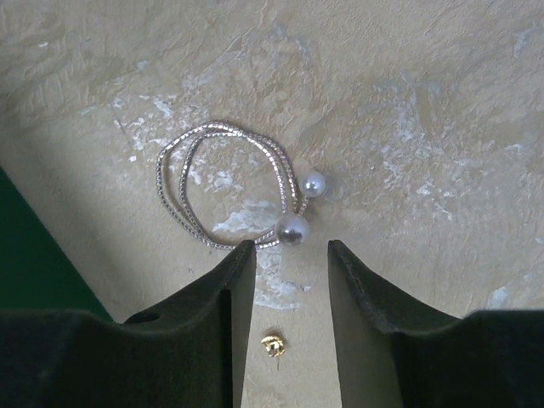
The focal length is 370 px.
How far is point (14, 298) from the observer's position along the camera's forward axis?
157mm

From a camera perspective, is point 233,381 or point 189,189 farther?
point 189,189

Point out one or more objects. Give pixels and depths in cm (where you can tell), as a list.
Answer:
- tiny gold stud (270, 344): 19.0 cm
- tabletop (480, 128): 15.1 cm
- silver wire bangle (293, 228)

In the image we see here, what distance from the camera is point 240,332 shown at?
0.333 feet

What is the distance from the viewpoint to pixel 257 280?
0.183m

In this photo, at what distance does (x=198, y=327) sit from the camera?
6.5cm

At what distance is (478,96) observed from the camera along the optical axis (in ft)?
0.485

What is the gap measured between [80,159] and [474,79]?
0.176 meters

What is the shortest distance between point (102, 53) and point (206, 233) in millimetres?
89

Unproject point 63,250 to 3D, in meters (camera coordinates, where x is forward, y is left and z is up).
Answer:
(0.190, 0.104, -0.023)

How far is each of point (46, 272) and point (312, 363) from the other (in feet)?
0.454

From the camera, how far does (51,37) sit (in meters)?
0.160

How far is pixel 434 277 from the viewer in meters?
0.173

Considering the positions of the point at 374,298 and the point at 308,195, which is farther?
the point at 308,195

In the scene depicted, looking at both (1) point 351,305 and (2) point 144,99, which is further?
(2) point 144,99

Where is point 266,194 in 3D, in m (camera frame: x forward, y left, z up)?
(0.170, 0.002, 0.004)

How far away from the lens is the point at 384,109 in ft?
0.503
